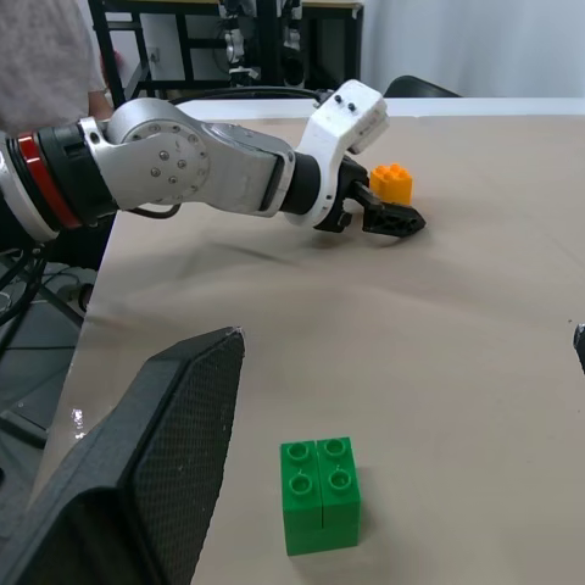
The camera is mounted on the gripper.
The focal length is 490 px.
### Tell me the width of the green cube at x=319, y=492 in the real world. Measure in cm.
It measures about 3.0 centimeters.

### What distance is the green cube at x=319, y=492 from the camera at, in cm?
18.8 centimeters from the camera.

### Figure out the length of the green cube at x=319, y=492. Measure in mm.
47 millimeters.

